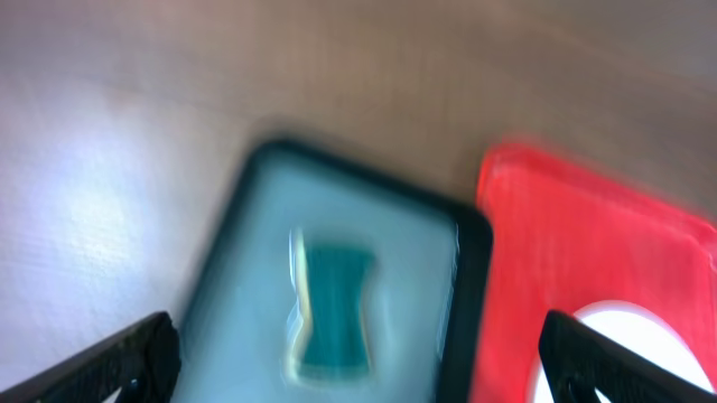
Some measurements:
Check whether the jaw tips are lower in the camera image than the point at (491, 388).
no
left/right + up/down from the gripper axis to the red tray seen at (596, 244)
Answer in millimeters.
227mm to the right, then 115mm down
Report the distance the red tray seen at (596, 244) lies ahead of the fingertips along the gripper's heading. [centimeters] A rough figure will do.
about 22cm
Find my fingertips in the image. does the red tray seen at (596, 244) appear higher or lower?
higher
